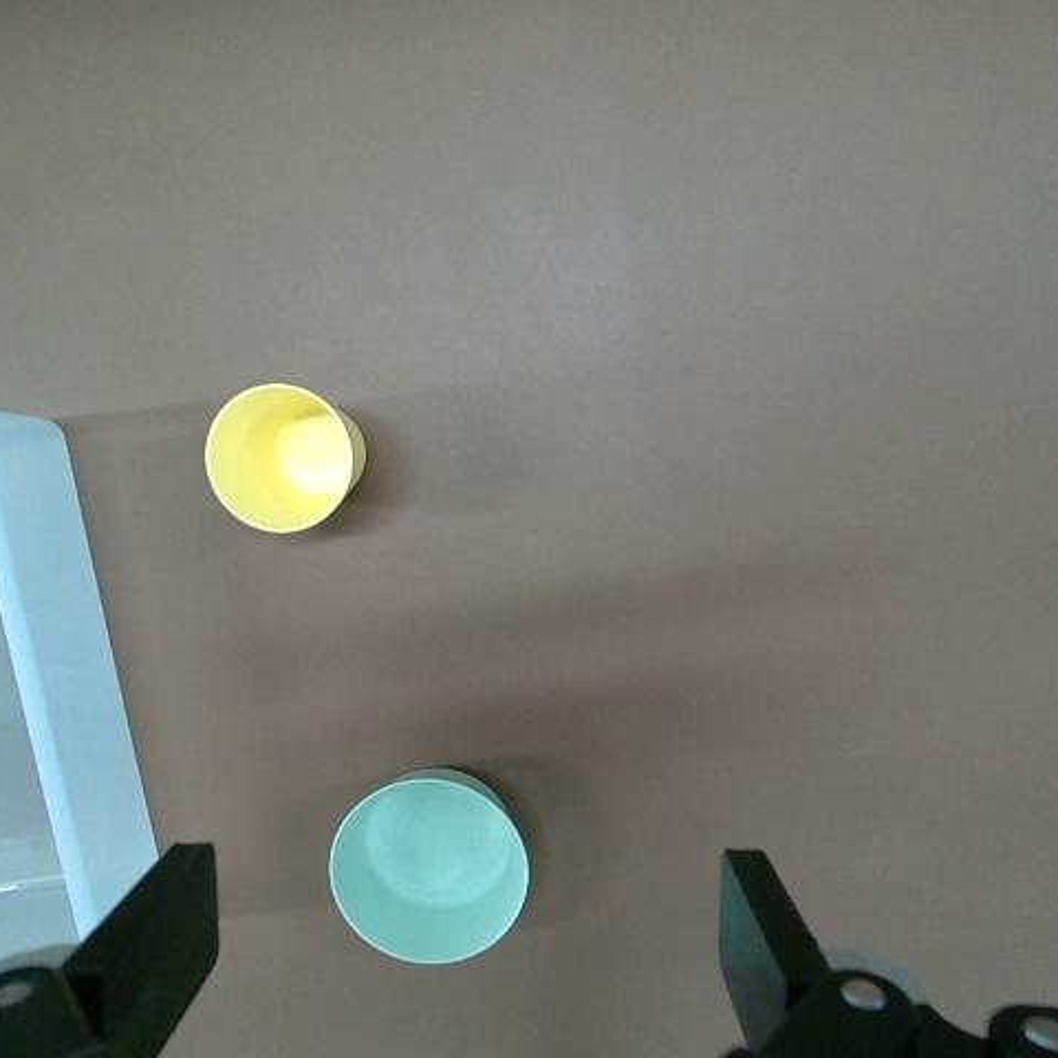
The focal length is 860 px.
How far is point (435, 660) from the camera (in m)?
0.54
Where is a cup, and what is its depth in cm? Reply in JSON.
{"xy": [283, 461], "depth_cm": 52.2}
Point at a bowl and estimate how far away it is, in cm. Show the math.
Pixel: (430, 871)
Opposite edges: (341, 915), (517, 828)
Size in the image = sqrt((517 - 341)**2 + (915 - 828)**2) = 196 px
True size ~ 12.1 cm
Distance = focal length * true size / size in the image = 860 * 12.1 / 196 = 53.1 cm
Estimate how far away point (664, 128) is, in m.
0.49
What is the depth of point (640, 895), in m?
0.56
